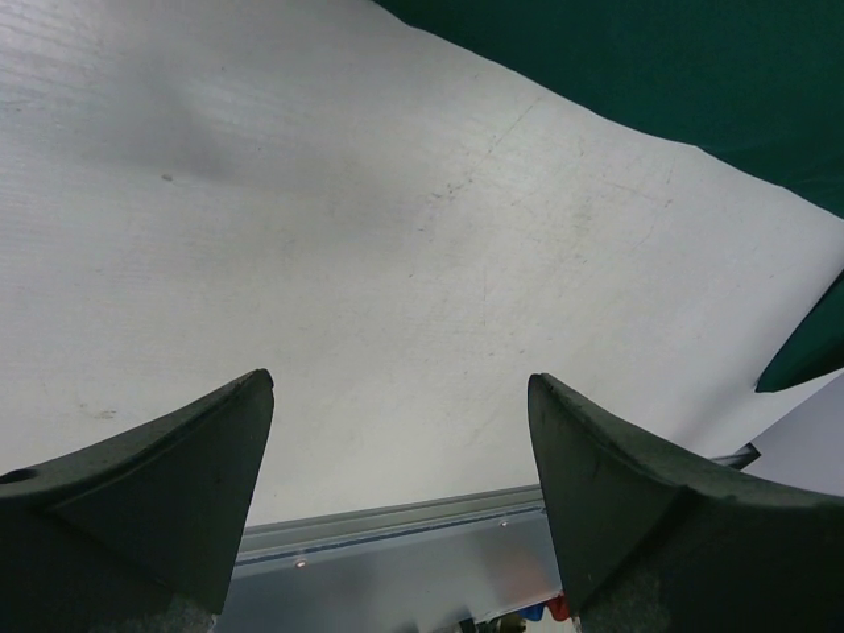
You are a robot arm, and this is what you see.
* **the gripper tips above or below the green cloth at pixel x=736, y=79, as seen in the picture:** below
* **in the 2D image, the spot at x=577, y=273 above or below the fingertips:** above
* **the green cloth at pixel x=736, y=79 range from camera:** 19 cm
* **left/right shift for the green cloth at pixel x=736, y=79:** 12 cm to the right
